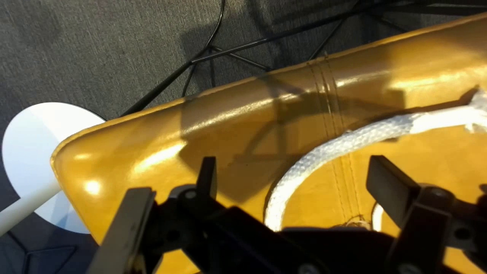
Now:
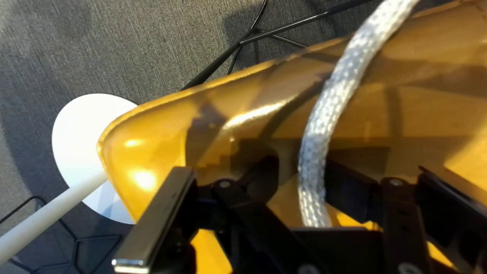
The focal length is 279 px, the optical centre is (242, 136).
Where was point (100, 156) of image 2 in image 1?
[53, 168]
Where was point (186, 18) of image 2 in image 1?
[145, 33]
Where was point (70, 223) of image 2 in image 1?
[20, 235]
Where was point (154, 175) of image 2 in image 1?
[97, 182]
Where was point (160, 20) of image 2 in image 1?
[119, 33]
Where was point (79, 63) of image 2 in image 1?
[34, 71]
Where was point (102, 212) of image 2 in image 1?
[56, 223]
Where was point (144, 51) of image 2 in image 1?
[103, 62]
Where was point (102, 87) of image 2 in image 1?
[58, 96]
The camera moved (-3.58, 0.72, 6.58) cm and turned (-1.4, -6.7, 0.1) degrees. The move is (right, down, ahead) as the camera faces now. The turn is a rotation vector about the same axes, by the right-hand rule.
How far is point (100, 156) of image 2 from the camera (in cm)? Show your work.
In image 1: (53, 168)
Lens distortion: small
Without the rotation = (53, 168) rotated by (1.4, 6.7, -0.1) degrees = (98, 159)
Parallax in y = 159 - 156 = 3 px, too small to triangulate
Depth by eye ~ 18.2 cm
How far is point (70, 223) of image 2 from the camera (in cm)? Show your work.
In image 1: (20, 235)
Lens distortion: small
Without the rotation = (20, 235) rotated by (1.4, 6.7, -0.1) degrees = (71, 220)
Parallax in y = 220 - 223 = -3 px, too small to triangulate
Depth by eye ~ 135.1 cm
